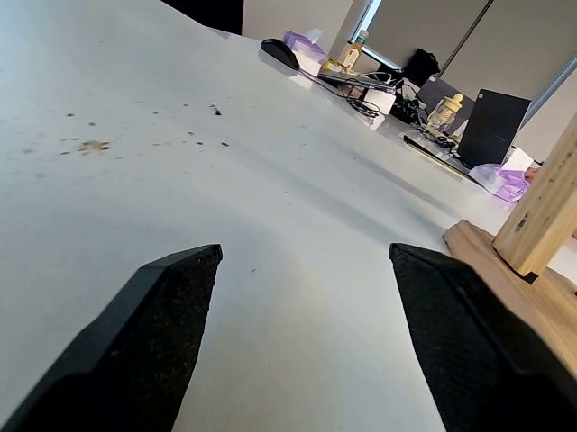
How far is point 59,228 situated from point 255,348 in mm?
93

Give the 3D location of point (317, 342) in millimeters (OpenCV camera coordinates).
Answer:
(9, 50, 125)

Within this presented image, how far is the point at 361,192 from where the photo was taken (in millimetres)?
286

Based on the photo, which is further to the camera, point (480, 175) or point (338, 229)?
point (480, 175)

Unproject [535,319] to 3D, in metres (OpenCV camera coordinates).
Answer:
(0.165, 0.060, 0.190)

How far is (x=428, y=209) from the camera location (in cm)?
33.2

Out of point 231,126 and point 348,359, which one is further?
point 231,126

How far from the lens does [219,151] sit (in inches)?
8.21

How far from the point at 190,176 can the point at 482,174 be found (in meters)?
0.79

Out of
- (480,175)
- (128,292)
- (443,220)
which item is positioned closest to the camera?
(128,292)

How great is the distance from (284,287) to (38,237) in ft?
0.34

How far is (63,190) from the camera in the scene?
0.406 feet

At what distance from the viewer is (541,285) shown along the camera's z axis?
0.24 metres

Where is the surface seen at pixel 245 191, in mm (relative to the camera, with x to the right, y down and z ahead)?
(-36, -29, 186)

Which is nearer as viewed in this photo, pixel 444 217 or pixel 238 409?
pixel 238 409

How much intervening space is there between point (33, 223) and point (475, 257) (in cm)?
29.3

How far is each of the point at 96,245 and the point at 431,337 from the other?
0.13m

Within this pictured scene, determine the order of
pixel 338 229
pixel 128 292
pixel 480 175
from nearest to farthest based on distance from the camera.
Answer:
pixel 128 292, pixel 338 229, pixel 480 175

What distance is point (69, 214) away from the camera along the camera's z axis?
116mm

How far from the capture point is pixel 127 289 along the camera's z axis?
6.1 cm

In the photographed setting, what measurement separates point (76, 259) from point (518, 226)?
32.4 cm

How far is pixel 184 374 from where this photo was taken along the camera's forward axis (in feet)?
0.24

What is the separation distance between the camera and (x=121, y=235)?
12.0cm
